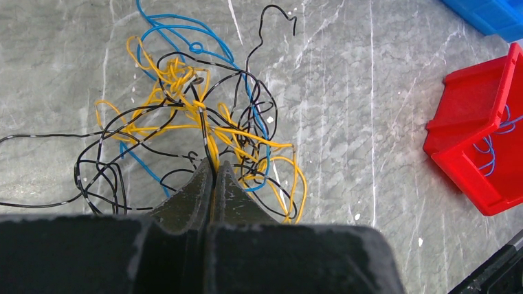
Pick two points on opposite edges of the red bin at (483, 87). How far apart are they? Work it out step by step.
Real size ≈ 17.8 cm
Opposite edges: (473, 66), (473, 202)
Size in pixels = 202 - 66 = 136 px
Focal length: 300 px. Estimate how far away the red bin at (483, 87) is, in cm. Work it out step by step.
Distance = focal length · real size / size in pixels = 300 · 17.8 / 136 = 39.3 cm
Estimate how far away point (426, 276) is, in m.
0.34
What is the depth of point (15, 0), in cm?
20.5
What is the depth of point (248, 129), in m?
0.27
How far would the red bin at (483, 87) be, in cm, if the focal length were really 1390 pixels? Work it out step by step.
Distance = focal length · real size / size in pixels = 1390 · 17.8 / 136 = 181.9 cm
